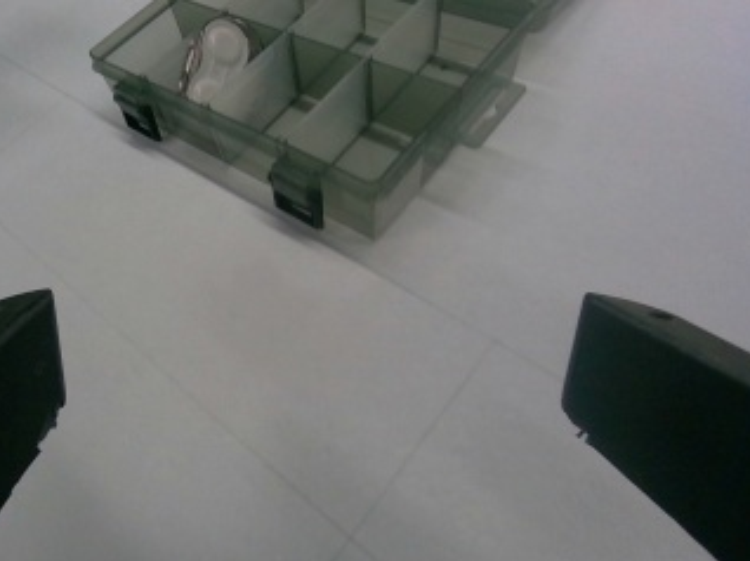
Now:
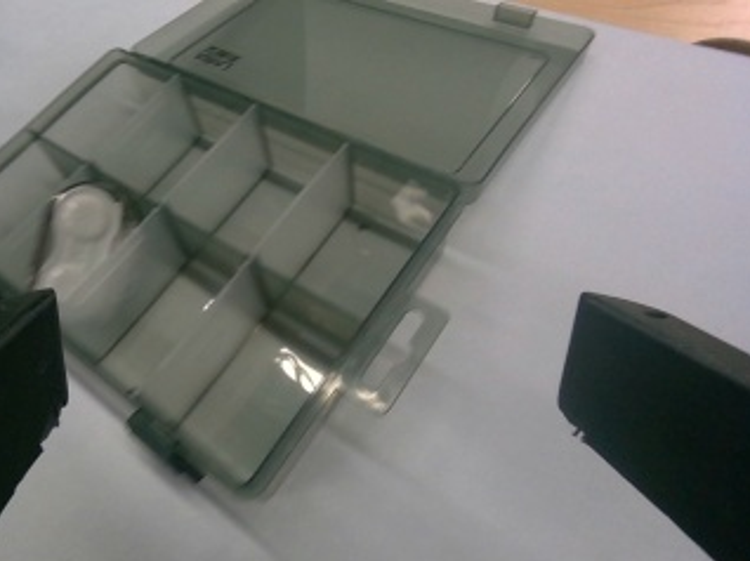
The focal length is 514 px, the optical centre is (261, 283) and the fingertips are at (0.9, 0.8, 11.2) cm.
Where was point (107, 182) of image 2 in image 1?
[239, 20]
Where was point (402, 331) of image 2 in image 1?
[488, 104]
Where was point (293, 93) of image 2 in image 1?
out of view
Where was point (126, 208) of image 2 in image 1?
[253, 44]
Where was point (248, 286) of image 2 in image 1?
[361, 85]
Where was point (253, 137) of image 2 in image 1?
out of view
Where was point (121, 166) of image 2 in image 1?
[250, 11]
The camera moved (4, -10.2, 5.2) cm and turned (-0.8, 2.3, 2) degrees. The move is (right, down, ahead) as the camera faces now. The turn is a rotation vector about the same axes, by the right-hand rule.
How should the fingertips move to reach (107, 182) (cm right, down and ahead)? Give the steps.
In image 1: (239, 20)
Lens distortion: small
With the camera's turn undone = (239, 20) rotated by (0.8, -2.3, -2) degrees = (209, 11)
Parallax in y = 11 − 182 = -171 px
Pixels from centre = 11 − 283 = -272 px
Depth = (focal length × move down − pixels from centre × move ahead) ÷ parallax = (514 × (-10.2) − (-272) × 5.2) ÷ (-171) = (-5242.8 − (-1414.4)) ÷ (-171) = -3828.4 ÷ (-171) = 22.4 cm
Right of the camera = (x − centre x) × depth ÷ focal length = (107 − 261) × 22.4 ÷ 514 = -6.7 cm
Down from the camera = (y − centre y) × depth ÷ focal length = (182 − 283) × 22.4 ÷ 514 = -4.4 cm
From the fingertips = (right, down, depth) − fingertips = (-6.7, -4.4, 22.4) − (0.9, 0.8, 11.2) = (-7.6, -5.2, 11.2) cm
Between the fingers? no
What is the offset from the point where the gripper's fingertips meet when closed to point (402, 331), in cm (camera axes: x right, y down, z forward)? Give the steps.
In image 1: (488, 104)
Lens distortion: small
With the camera's turn undone = (488, 104) rotated by (0.8, -2.3, -2) degrees = (458, 92)
Parallax in y = 92 − 331 = -239 px
Pixels from centre = 92 − 283 = -191 px
Depth = (focal length × move down − pixels from centre × move ahead) ÷ parallax = (514 × (-10.2) − (-191) × 5.2) ÷ (-239) = (-5242.8 − (-993.2)) ÷ (-239) = -4249.6 ÷ (-239) = 17.8 cm
Right of the camera = (x − centre x) × depth ÷ focal length = (402 − 261) × 17.8 ÷ 514 = 4.9 cm
Down from the camera = (y − centre y) × depth ÷ focal length = (331 − 283) × 17.8 ÷ 514 = 1.7 cm
From the fingertips = (right, down, depth) − fingertips = (4.9, 1.7, 17.8) − (0.9, 0.8, 11.2) = (4.0, 0.9, 6.6) cm
Between the fingers? no
